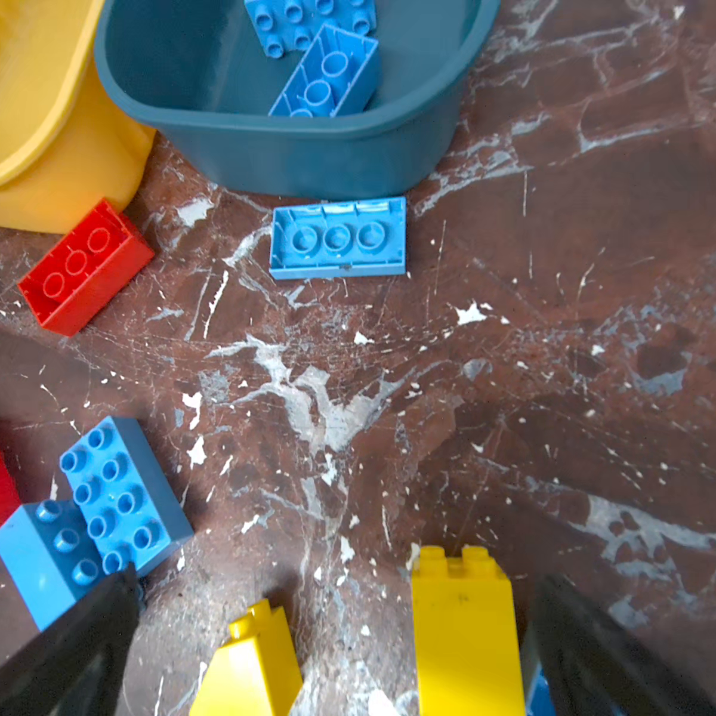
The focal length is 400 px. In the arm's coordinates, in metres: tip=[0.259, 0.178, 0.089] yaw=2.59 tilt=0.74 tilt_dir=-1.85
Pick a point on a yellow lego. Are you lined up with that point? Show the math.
Yellow lego: pixel (461, 625)
Spot straight below the gripper: (369, 535)
Gap right in the image ≈ 0.032 m
Gap up in the image ≈ -0.020 m
Image right, in the arm's axes = (cos(yaw), sin(yaw)) = (cos(2.59), sin(2.59)) = (-0.852, 0.524)
Image up, in the arm's axes = (-sin(yaw), cos(yaw)) = (-0.524, -0.852)
Move = gap right · image right + gap up · image up = 0.032 · (-0.852, 0.524) + (-0.020) · (-0.524, -0.852) = (-0.017, 0.034) m
Target = tip + move = (0.259, 0.178) + (-0.017, 0.034) = (0.242, 0.212) m
Distance to move = √((-0.017)² + 0.034²) = 0.038 m
Lined up (within 0.02 m)? 0.038 ≥ 0.02, so no
